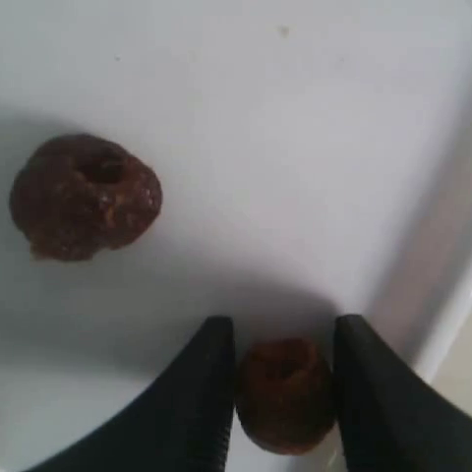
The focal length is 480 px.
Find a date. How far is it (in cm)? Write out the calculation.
Position in the image: (283, 394)
Endpoints: (236, 399), (332, 394)
Apparent size = sqrt((332 - 236)^2 + (399 - 394)^2) = 96 px
Real size: about 2.2 cm
Distance from the camera = focal length * real size / apparent size = 480 * 2.2 / 96 = 11.0 cm
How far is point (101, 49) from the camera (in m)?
0.104
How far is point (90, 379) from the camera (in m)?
0.125
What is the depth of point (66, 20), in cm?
10.2
